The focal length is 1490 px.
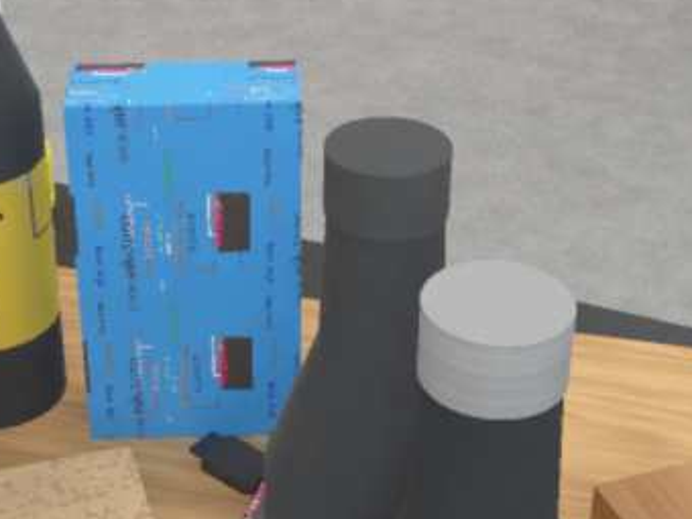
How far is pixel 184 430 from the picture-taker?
0.615m

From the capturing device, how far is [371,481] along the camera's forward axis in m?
0.367

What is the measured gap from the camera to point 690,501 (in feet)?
1.707

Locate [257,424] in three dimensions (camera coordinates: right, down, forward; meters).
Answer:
(-0.037, 0.068, 0.616)

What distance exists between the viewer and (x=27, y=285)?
0.592 metres

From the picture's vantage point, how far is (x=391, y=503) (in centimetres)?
36.8

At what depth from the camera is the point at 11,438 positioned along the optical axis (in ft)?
2.017

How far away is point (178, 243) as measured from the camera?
0.567m

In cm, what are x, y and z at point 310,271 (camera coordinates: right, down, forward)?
(-1.8, 0.6, 73.0)

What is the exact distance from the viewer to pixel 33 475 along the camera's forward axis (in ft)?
1.671

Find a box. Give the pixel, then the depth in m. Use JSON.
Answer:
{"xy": [186, 243], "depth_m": 0.567}
